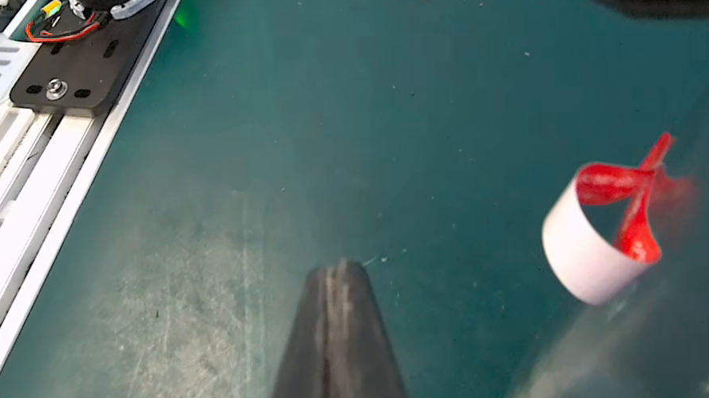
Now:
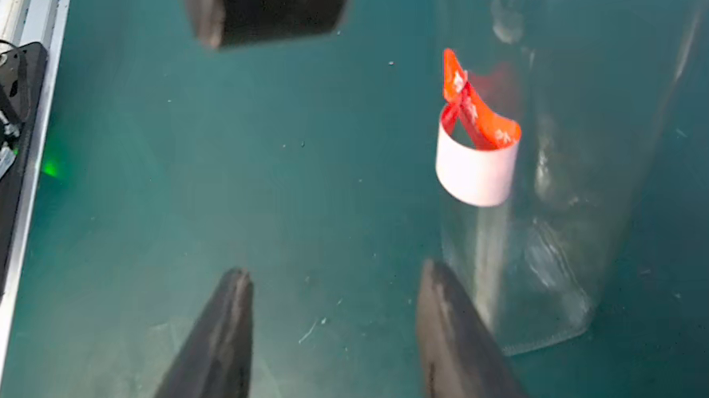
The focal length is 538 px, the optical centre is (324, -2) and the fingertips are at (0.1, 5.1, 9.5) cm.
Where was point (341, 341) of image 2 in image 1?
[394, 286]
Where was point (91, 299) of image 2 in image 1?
[183, 141]
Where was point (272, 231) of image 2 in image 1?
[357, 159]
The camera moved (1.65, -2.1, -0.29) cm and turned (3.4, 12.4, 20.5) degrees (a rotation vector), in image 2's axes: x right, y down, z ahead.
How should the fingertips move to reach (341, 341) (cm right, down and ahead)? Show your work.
Same point in image 1: (394, 286)
Lens distortion: small, but non-square pixels can throw off triangulation
Estimated depth ≈ 25.7 cm
Right of the camera ≈ 0.8 cm
Down from the camera ≈ 15.3 cm
From the fingertips = (right, down, depth) − fingertips = (0.8, 15.3, 25.7) − (0.1, 5.1, 9.5) = (0.7, 10.2, 16.2) cm
Between the fingers? no
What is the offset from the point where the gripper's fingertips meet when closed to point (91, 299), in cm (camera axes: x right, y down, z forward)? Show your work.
Same point in image 1: (183, 141)
Lens distortion: small, but non-square pixels can throw off triangulation
Estimated depth ≈ 30.0 cm
Right of the camera ≈ -13.1 cm
Down from the camera ≈ 15.7 cm
From the fingertips = (right, down, depth) − fingertips = (-13.1, 15.7, 30.0) − (0.1, 5.1, 9.5) = (-13.2, 10.6, 20.5) cm
Between the fingers? no
